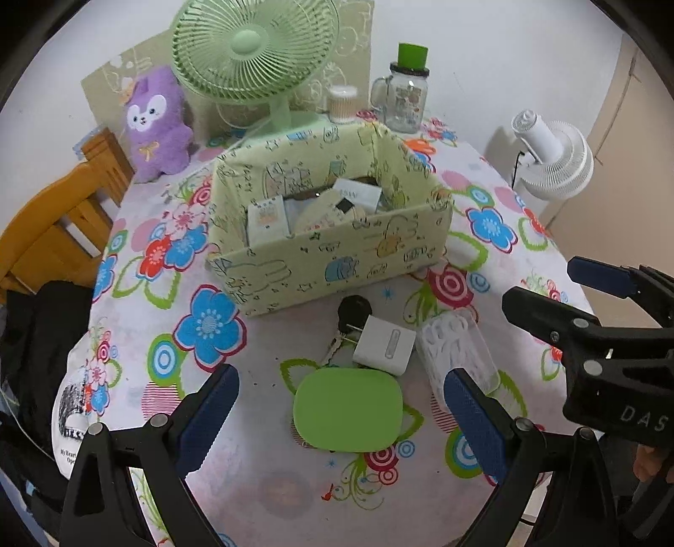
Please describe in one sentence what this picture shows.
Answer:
Robotic grippers are positioned around a table with a floral cloth, on which there are a patterned storage box, fans, a purple plush toy, a glass jar and several small items.
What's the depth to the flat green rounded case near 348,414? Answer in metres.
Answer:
0.197 m from the camera.
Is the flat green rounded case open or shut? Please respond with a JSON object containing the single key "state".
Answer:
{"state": "shut"}
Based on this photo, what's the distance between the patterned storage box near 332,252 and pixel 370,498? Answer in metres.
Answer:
Roughly 0.207 m in a straight line.
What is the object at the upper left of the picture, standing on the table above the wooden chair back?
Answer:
A purple plush toy
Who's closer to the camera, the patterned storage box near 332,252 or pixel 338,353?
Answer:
It's the patterned storage box near 332,252.
